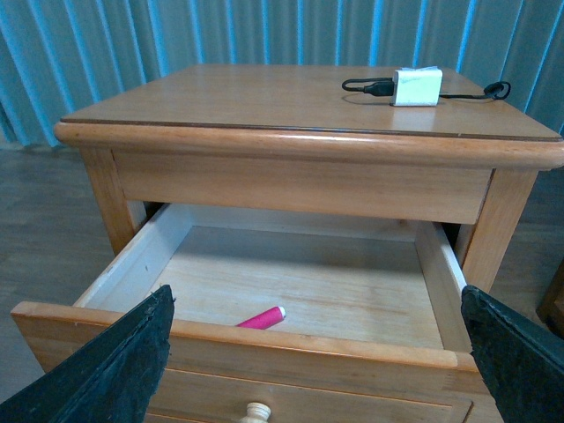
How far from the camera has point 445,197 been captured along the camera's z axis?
321 mm

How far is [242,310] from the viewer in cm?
38.8

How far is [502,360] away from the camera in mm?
83

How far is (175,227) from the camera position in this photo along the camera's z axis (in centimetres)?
46.7

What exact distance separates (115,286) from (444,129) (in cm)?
33.8

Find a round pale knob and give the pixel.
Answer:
(255,412)

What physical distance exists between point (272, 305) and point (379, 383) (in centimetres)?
18.3

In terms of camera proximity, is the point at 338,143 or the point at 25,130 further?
the point at 25,130

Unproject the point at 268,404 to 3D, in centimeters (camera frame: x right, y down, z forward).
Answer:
(-1.1, 14.0, 25.8)

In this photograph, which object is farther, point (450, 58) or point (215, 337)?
point (450, 58)

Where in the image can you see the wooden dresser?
(300,96)

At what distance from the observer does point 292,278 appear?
433 mm

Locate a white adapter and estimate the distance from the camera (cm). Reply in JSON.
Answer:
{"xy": [415, 86], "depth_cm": 35.4}

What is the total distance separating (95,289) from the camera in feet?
1.03

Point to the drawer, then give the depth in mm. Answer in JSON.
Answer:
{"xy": [264, 344], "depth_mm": 226}

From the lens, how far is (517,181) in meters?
0.30

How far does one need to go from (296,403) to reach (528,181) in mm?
268

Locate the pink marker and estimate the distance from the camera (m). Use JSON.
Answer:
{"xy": [262, 318], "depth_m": 0.365}

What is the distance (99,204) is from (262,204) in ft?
0.61

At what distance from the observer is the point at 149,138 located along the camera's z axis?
32.2 centimetres

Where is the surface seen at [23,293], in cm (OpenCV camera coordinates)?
(-60.8, 18.3, 81.5)

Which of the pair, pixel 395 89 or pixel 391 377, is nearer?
pixel 391 377
